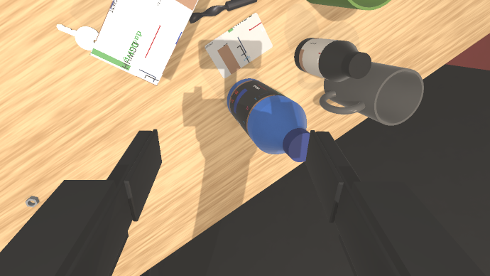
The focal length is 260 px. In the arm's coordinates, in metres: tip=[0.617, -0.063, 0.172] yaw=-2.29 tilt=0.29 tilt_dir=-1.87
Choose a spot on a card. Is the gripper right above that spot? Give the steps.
Card: at (238, 45)
Where the gripper would land: (187, 68)
Gap right in the picture ≈ 0.074 m
Gap up in the picture ≈ 0.029 m
Picture right, in the arm's axes = (cos(yaw), sin(yaw)) = (cos(-2.29), sin(-2.29)) = (-0.659, -0.752)
Picture up, in the arm's axes = (-sin(yaw), cos(yaw)) = (0.752, -0.659)
Move = gap right × picture right + gap up × picture up = 0.074 × (-0.659, -0.752) + 0.029 × (0.752, -0.659) = (-0.027, -0.075) m
Goal = tip + move = (0.617, -0.063) + (-0.027, -0.075) = (0.590, -0.138) m
Length of the move = √((-0.027)² + (-0.075)²) = 0.080 m
Lined up (within 0.02 m)? 0.080 ≥ 0.02, so no
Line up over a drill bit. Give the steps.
Drill bit: at (227, 6)
Where the gripper would land: (187, 68)
Gap right in the picture ≈ 0.055 m
Gap up in the picture ≈ 0.079 m
Picture right, in the arm's axes = (cos(yaw), sin(yaw)) = (cos(-2.29), sin(-2.29)) = (-0.659, -0.752)
Picture up, in the arm's axes = (-sin(yaw), cos(yaw)) = (0.752, -0.659)
Move = gap right × picture right + gap up × picture up = 0.055 × (-0.659, -0.752) + 0.079 × (0.752, -0.659) = (0.023, -0.093) m
Goal = tip + move = (0.617, -0.063) + (0.023, -0.093) = (0.640, -0.156) m
Length of the move = √(0.023² + (-0.093)²) = 0.096 m
Lined up to begin with (within 0.02 m)? 0.096 ≥ 0.02, so no
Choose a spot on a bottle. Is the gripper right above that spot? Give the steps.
Bottle: at (270, 119)
Where the gripper would land: (187, 68)
Gap right in the picture ≈ 0.071 m
Gap up in the picture ≈ -0.034 m
Picture right, in the arm's axes = (cos(yaw), sin(yaw)) = (cos(-2.29), sin(-2.29)) = (-0.659, -0.752)
Picture up, in the arm's axes = (-sin(yaw), cos(yaw)) = (0.752, -0.659)
Move = gap right × picture right + gap up × picture up = 0.071 × (-0.659, -0.752) + (-0.034) × (0.752, -0.659) = (-0.072, -0.031) m
Goal = tip + move = (0.617, -0.063) + (-0.072, -0.031) = (0.545, -0.094) m
Length of the move = √((-0.072)² + (-0.031)²) = 0.078 m
Lined up (within 0.02 m)? 0.078 ≥ 0.02, so no
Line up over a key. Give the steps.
Key: at (82, 35)
Where the gripper would land: (187, 68)
Gap right in the picture ≈ -0.122 m
Gap up in the picture ≈ 0.044 m
Picture right, in the arm's axes = (cos(yaw), sin(yaw)) = (cos(-2.29), sin(-2.29)) = (-0.659, -0.752)
Picture up, in the arm's axes = (-sin(yaw), cos(yaw)) = (0.752, -0.659)
Move = gap right × picture right + gap up × picture up = -0.122 × (-0.659, -0.752) + 0.044 × (0.752, -0.659) = (0.113, 0.063) m
Goal = tip + move = (0.617, -0.063) + (0.113, 0.063) = (0.730, 0.000) m
Length of the move = √(0.113² + 0.063²) = 0.129 m
Lined up to begin with (within 0.02 m)? 0.129 ≥ 0.02, so no
